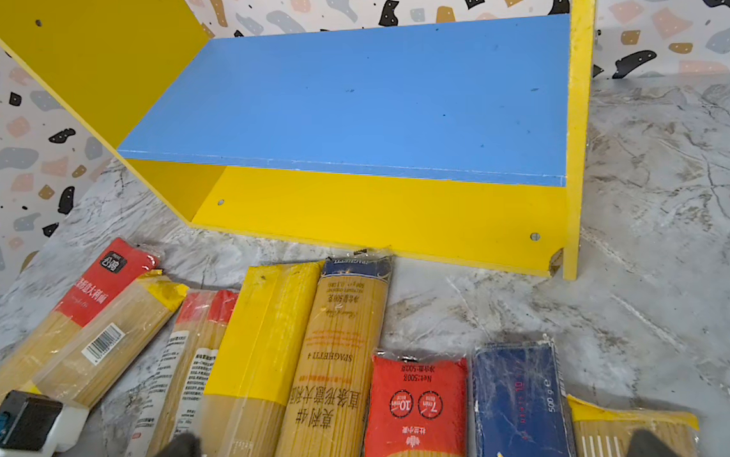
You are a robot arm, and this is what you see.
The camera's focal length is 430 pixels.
(1) Find which of pixel (322, 92) and pixel (287, 175) lies farther from the camera.
a: pixel (322, 92)
b: pixel (287, 175)
Solution: b: pixel (287, 175)
(2) I'd like the distance from the camera to pixel (647, 137).
a: 45 centimeters
b: 30 centimeters
Solution: a: 45 centimeters
(3) Camera distance of pixel (64, 77)?
a: 29 centimeters
b: 47 centimeters
Solution: b: 47 centimeters
